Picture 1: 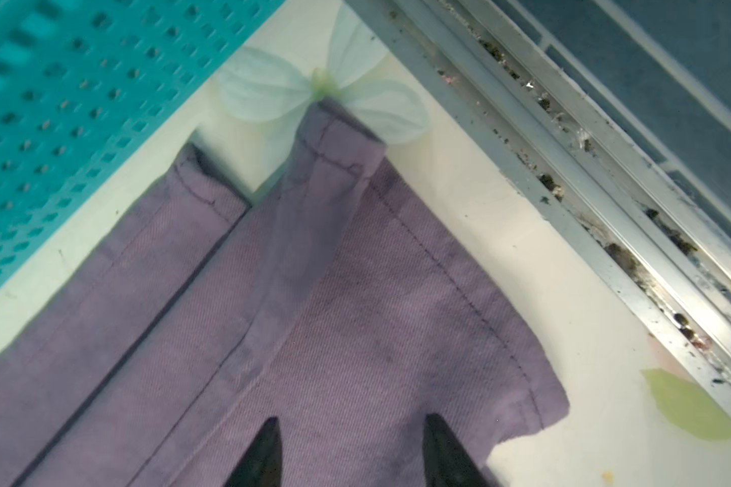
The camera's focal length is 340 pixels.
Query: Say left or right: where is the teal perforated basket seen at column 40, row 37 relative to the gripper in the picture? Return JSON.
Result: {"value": "left"}
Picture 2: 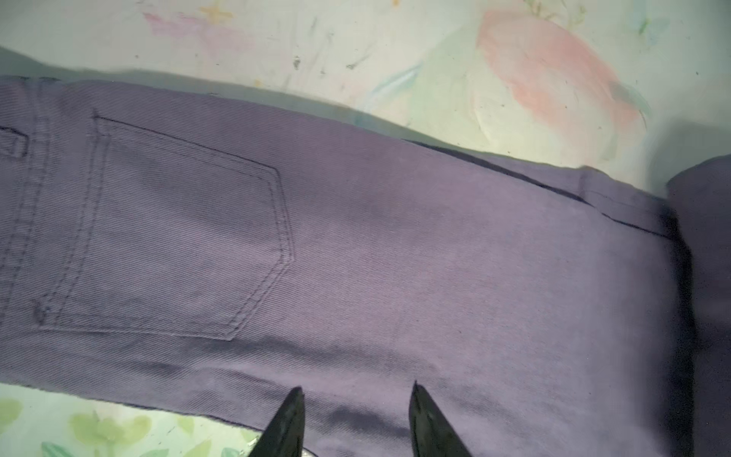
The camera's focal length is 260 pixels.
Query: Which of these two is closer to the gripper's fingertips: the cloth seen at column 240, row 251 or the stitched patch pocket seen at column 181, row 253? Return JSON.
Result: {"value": "cloth"}
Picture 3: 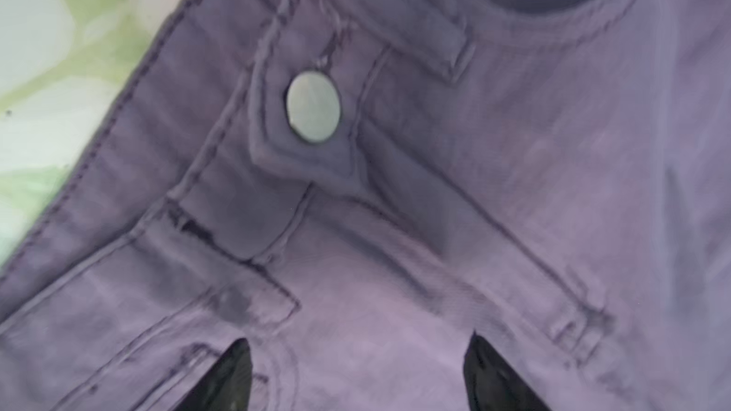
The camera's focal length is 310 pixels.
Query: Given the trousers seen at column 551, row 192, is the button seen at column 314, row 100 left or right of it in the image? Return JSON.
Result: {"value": "left"}
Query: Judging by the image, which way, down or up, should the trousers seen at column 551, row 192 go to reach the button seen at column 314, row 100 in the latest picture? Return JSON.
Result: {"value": "up"}
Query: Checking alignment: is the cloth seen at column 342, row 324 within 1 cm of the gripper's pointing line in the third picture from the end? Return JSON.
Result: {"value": false}
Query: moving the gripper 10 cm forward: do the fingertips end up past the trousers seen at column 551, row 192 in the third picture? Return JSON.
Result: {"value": true}
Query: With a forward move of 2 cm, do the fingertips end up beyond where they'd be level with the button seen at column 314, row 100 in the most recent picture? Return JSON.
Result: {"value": false}
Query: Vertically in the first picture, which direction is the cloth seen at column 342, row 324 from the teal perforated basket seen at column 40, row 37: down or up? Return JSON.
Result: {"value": "down"}
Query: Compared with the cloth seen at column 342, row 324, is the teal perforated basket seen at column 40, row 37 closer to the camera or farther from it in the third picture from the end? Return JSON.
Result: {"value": "closer"}
